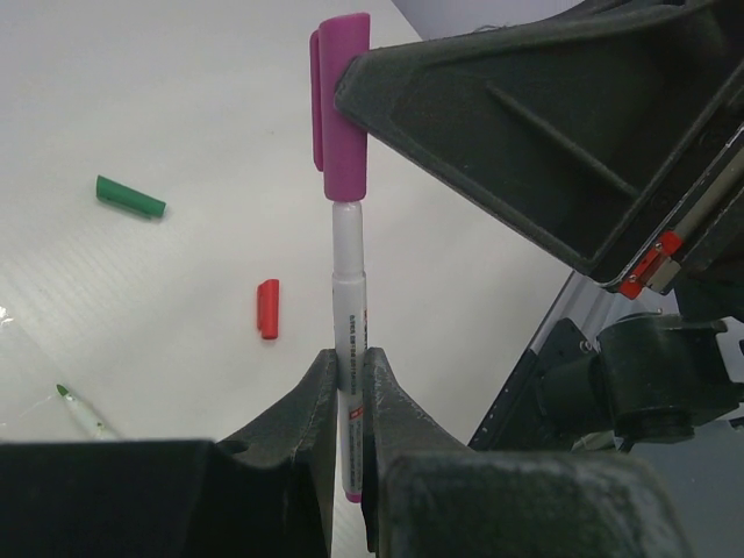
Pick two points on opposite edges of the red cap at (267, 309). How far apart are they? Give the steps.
Real size ≈ 4.2 cm
Edges: (267, 279), (267, 340)
Size in the image = 340 − 279 = 61 px
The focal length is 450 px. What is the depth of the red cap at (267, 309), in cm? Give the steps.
Distance = focal length × real size / size in the image = 450 × 4.2 / 61 = 31.0 cm
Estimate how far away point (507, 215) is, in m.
0.117
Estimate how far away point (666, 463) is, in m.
0.483
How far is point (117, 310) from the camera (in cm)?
26.4
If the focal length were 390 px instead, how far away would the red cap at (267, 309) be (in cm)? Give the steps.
Distance = focal length × real size / size in the image = 390 × 4.2 / 61 = 26.9 cm
